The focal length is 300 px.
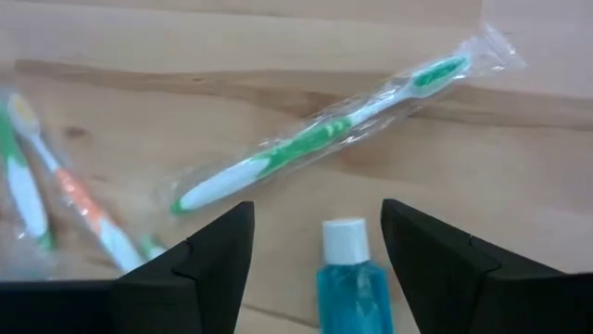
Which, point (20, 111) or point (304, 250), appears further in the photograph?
point (20, 111)

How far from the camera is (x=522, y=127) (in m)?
0.152

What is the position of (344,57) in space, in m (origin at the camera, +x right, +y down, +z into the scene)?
(0.029, -0.063, 0.175)

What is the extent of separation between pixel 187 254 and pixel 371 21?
162 mm

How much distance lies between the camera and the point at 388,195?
0.164m

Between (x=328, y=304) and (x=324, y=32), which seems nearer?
(x=328, y=304)

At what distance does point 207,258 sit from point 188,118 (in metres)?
0.148

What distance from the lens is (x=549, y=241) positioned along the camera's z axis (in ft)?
0.477

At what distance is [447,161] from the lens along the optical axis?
0.521ft

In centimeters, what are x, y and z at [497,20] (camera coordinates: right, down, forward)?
(10.7, -7.6, 15.7)

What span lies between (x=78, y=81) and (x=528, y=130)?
0.941 ft

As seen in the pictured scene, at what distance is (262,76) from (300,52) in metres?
0.027

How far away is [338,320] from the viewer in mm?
152

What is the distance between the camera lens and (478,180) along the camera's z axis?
15.5 cm

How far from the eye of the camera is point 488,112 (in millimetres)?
156

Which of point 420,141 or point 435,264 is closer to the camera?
point 435,264

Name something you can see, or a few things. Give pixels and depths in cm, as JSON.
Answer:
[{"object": "white cap", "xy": [346, 243], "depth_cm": 15.1}, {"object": "wrapped green toothbrush", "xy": [320, 140], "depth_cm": 16.8}]

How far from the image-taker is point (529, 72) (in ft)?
0.500
